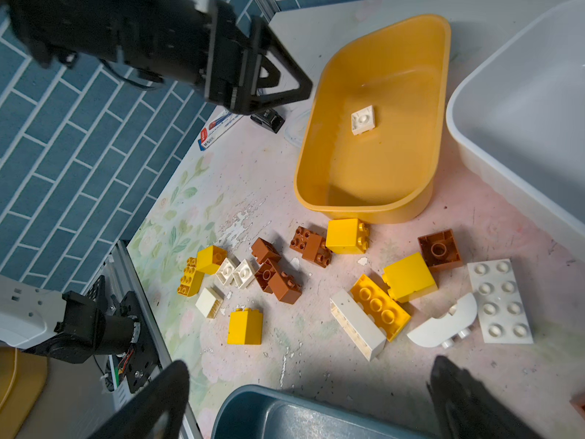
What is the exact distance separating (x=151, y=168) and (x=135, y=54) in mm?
569

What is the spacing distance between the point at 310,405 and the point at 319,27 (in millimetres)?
627

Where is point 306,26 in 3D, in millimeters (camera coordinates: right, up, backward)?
(33, 402, -568)

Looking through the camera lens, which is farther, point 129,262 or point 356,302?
point 129,262

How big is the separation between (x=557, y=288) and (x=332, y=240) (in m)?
0.20

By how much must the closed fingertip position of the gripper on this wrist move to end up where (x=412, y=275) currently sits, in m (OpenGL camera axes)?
(0.111, 0.004, -0.135)

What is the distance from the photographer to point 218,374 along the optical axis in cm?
35.0

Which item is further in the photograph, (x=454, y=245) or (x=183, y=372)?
(x=454, y=245)

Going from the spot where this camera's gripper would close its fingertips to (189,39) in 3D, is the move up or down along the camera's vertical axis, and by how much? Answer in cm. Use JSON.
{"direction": "up", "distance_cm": 17.7}

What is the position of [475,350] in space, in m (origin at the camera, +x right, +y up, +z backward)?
(0.162, -0.108, -0.205)

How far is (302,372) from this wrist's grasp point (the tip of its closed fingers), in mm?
224

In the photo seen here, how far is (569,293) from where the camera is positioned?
0.610 feet

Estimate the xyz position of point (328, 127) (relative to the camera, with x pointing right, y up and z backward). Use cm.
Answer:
(5.5, 12.6, -36.5)

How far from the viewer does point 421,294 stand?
0.23m

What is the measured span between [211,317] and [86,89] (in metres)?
0.53

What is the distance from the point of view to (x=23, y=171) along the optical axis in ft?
1.79

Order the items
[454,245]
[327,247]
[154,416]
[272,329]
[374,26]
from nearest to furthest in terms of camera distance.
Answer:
[154,416]
[454,245]
[327,247]
[272,329]
[374,26]

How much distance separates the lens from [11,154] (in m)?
0.53

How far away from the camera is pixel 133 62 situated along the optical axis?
19.0cm

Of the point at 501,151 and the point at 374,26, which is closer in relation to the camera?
the point at 501,151

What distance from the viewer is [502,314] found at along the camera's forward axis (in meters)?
0.19

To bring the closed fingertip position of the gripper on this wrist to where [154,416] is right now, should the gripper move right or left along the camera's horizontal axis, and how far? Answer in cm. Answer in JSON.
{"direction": "left", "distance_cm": 4.3}

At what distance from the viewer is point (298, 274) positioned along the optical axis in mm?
339

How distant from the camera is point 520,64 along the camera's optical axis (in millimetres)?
235

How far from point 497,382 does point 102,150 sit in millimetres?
796

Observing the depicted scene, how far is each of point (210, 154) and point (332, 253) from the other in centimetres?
41.3

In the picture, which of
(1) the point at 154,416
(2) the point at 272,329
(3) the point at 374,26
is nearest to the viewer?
(1) the point at 154,416
